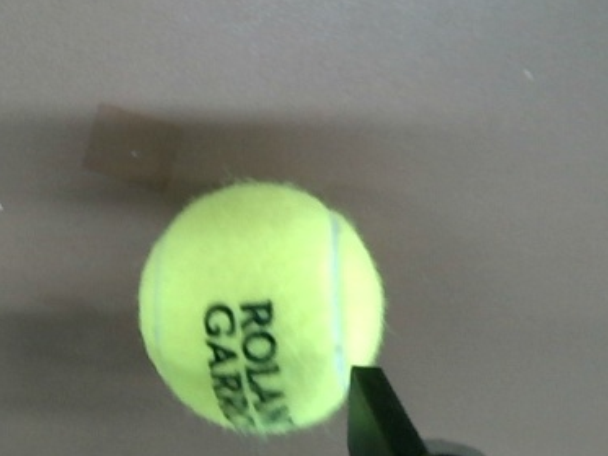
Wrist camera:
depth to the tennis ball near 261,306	15 cm.
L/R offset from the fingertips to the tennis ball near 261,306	Right: 2 cm.
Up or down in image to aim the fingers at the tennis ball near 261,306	Up.
